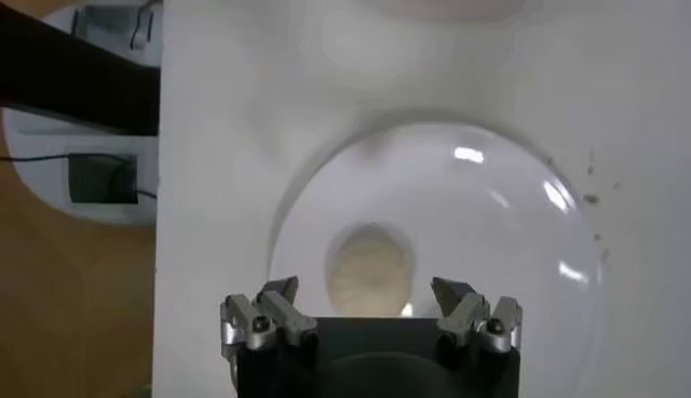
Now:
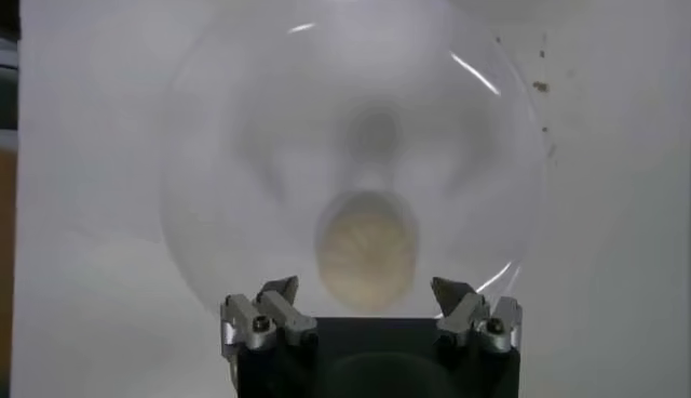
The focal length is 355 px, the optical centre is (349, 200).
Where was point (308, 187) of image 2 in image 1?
[393, 297]
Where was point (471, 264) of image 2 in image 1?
[538, 360]
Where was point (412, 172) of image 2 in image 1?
[482, 280]
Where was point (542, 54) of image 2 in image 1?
[590, 170]
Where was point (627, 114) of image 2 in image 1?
[673, 218]
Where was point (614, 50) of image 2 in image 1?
[656, 163]
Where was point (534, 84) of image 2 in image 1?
[585, 198]
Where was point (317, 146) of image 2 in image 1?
[400, 261]
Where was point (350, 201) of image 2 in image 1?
[429, 307]
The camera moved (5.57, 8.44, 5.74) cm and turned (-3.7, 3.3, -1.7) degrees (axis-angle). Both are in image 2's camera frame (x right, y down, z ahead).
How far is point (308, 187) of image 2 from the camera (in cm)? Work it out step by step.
In image 1: (393, 297)
Lens distortion: small
Without the rotation = (393, 297) rotated by (3.7, -3.3, 1.7) degrees = (369, 273)
Shift in y = 273 - 187 = 86 px
Pixels from centre = 273 - 200 = 73 px
Depth = (focal length * move down - pixels from centre * move ahead) / shift = (355 * 8.44 - 73 * 5.74) / 86 = (2996.2 - 419.02) / 86 = 2577.18 / 86 = 30.0 cm
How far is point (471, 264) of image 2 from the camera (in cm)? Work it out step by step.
In image 1: (538, 360)
Lens distortion: small
Without the rotation = (538, 360) rotated by (3.7, -3.3, 1.7) degrees = (504, 334)
Shift in y = 334 - 264 = 70 px
Pixels from centre = 334 - 200 = 134 px
Depth = (focal length * move down - pixels from centre * move ahead) / shift = (355 * 8.44 - 134 * 5.74) / 70 = (2996.2 - 769.16) / 70 = 2227.04 / 70 = 31.8 cm
